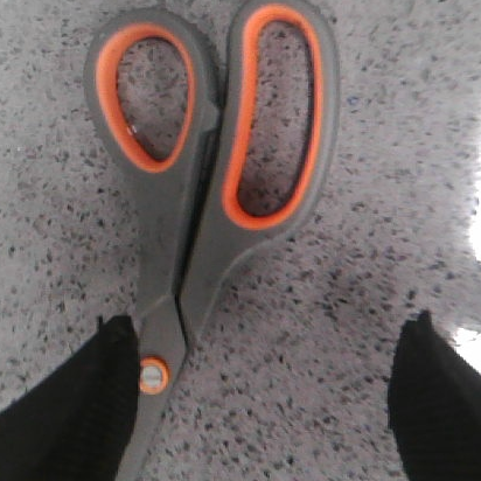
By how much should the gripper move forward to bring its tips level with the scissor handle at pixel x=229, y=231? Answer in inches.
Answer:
around 2.4 in
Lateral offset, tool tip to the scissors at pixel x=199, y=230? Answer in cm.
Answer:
2.0 cm to the left
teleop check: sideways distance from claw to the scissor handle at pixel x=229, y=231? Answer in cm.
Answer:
1.0 cm to the left
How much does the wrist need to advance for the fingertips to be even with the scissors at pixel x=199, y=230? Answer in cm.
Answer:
around 6.3 cm
